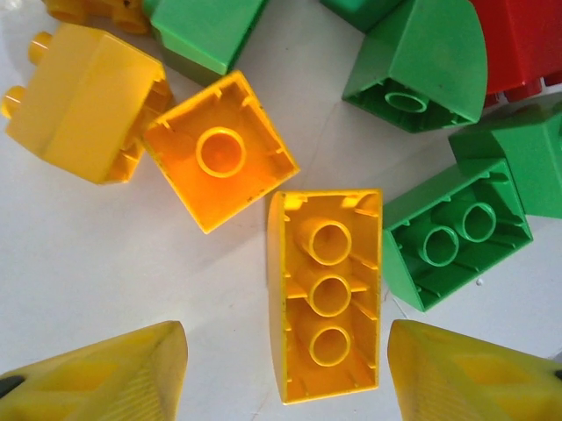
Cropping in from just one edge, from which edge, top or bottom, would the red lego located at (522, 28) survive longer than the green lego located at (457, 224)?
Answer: bottom
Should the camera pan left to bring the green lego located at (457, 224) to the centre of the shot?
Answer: no
